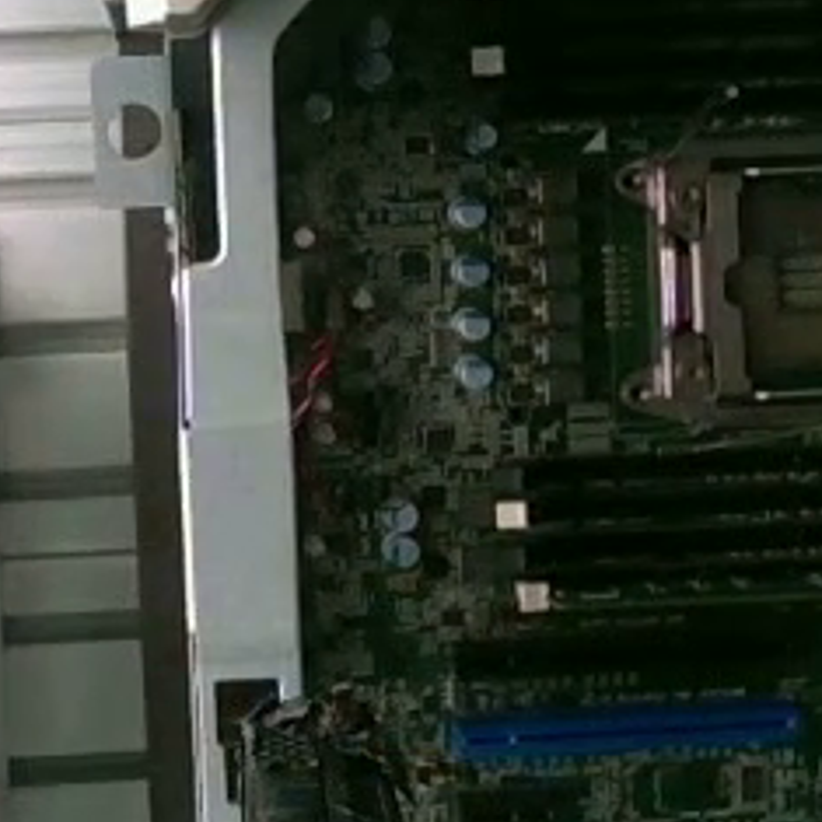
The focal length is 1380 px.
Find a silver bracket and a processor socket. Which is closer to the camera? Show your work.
Silver bracket: at (134, 127), depth ≈ 22.6 cm
Processor socket: at (809, 257), depth ≈ 36.1 cm
Comparison: 22.6 < 36.1
Answer: silver bracket
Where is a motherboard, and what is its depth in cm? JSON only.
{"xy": [802, 327], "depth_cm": 36.1}
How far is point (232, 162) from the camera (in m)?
0.224
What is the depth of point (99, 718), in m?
0.381
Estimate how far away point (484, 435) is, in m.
0.362
